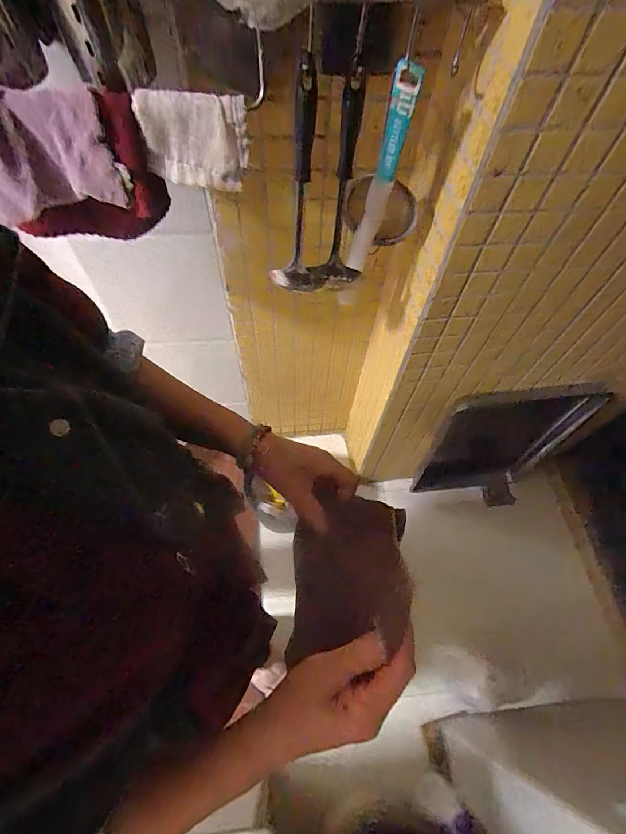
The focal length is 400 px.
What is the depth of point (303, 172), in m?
0.51
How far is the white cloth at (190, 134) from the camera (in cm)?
45.6
